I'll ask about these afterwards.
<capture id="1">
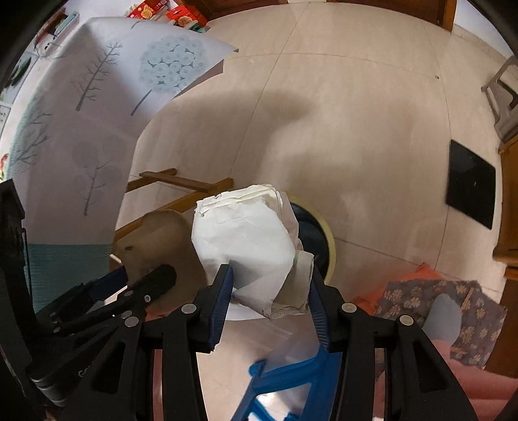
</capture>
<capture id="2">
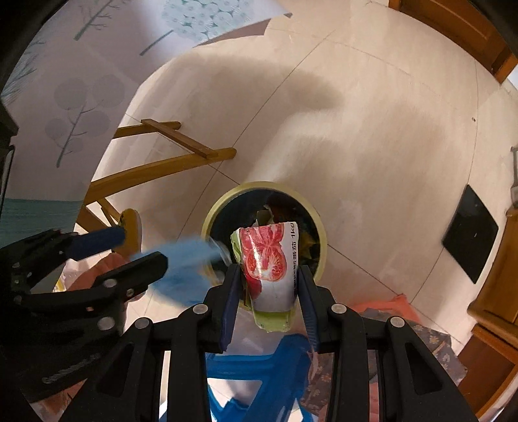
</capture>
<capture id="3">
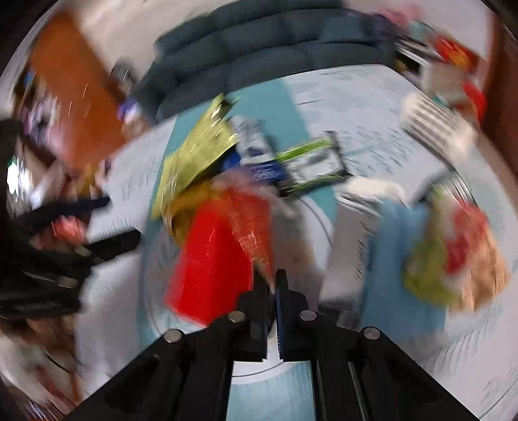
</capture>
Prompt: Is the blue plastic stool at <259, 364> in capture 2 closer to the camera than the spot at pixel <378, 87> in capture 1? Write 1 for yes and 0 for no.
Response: 1

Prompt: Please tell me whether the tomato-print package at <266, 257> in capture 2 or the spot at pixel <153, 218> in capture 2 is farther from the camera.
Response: spot at pixel <153, 218> in capture 2

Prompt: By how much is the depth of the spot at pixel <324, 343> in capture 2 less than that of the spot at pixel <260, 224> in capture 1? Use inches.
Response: 1.5

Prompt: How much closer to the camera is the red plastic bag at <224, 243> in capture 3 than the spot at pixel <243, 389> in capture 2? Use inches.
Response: 20.1

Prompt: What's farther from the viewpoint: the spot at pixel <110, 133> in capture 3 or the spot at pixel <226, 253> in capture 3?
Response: spot at pixel <110, 133> in capture 3

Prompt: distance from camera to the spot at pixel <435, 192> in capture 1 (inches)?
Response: 19.1

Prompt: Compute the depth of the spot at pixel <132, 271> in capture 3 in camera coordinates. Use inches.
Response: 7.4

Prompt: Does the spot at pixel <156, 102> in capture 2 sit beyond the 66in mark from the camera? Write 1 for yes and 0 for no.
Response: 0

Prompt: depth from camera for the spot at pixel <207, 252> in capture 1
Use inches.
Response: 4.5

